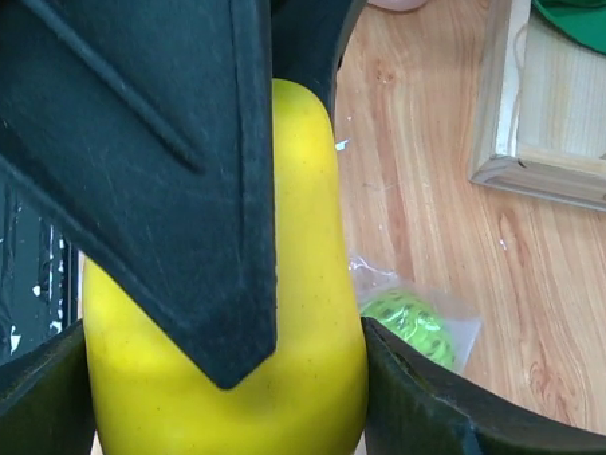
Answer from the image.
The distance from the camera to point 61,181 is 0.081 m.
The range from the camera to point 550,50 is 0.512 m.
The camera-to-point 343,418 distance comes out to 0.111 m.
